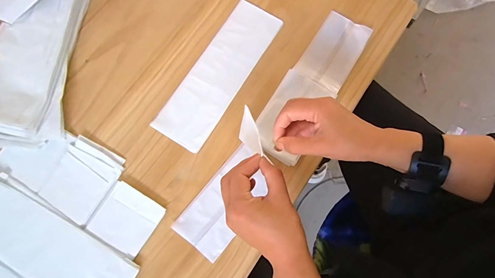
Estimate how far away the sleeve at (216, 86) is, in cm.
44.6
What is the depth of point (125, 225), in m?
0.395
